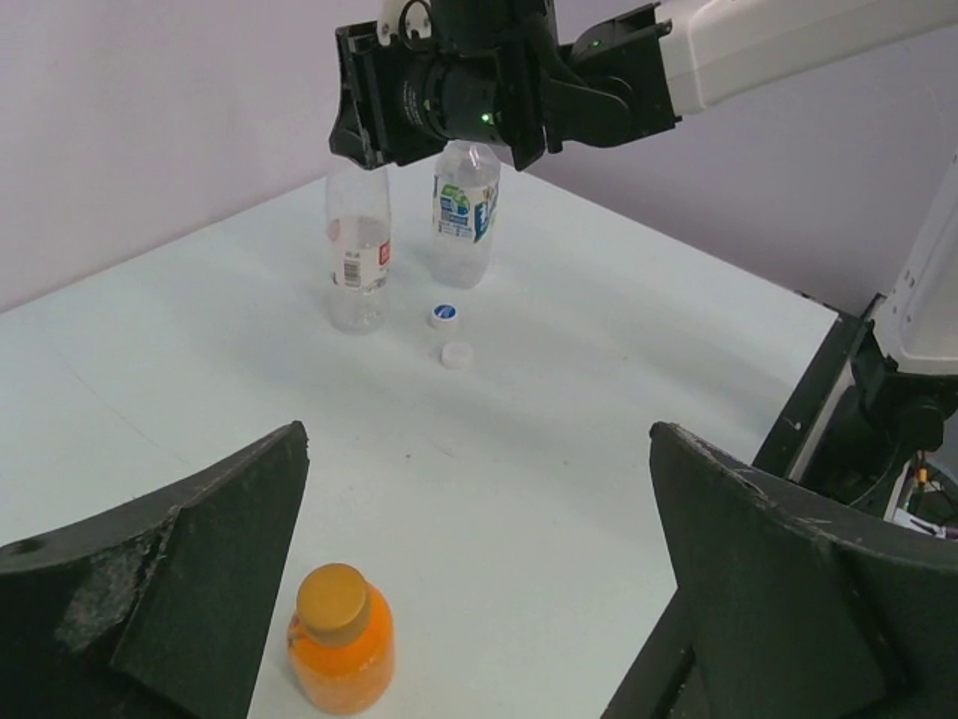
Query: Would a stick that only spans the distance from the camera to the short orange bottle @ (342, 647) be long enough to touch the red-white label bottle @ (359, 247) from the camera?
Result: no
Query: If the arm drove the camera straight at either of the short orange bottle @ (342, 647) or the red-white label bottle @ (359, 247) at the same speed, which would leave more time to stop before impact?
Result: the red-white label bottle
